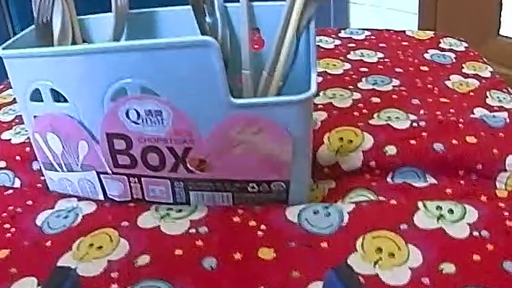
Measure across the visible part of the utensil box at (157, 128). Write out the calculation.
Real span ≈ 12.6 cm
Edges: (157, 8), (157, 203)
Apparent span = 203 - 8 = 195 px
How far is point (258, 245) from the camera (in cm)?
23.2
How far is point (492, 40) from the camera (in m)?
1.21
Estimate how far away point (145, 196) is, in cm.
28.1
